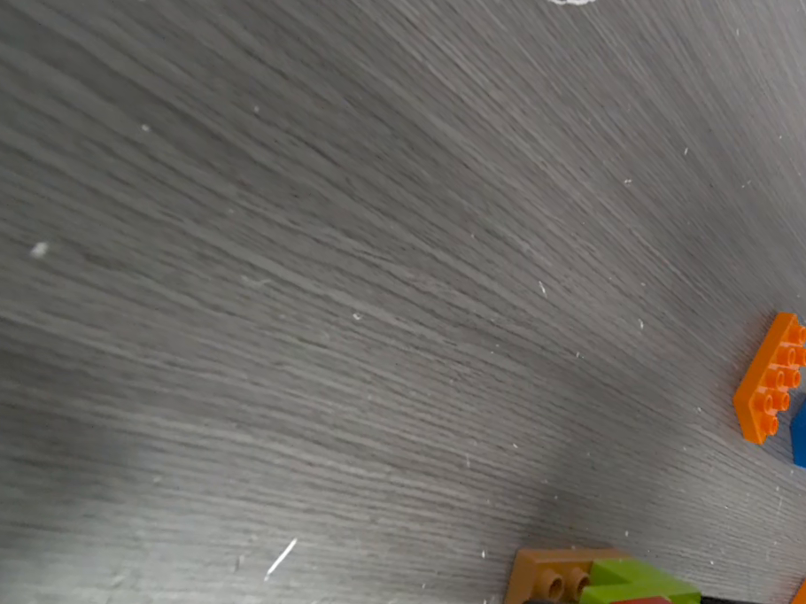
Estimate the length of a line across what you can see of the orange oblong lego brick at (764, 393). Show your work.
True size ≈ 6.8 cm
Edges: (744, 436), (799, 323)
Size in pixels = √((799 − 744)² + (436 − 323)²) = 126 px
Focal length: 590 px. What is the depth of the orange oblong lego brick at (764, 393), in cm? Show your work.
Depth = focal length × true size ÷ size in pixels = 590 × 6.8 ÷ 126 = 31.8 cm
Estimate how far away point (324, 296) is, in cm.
14.4
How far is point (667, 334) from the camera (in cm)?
25.6
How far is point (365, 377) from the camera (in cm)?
15.4
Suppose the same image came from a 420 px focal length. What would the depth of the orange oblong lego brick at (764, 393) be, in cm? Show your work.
Depth = focal length × true size ÷ size in pixels = 420 × 6.8 ÷ 126 = 22.7 cm
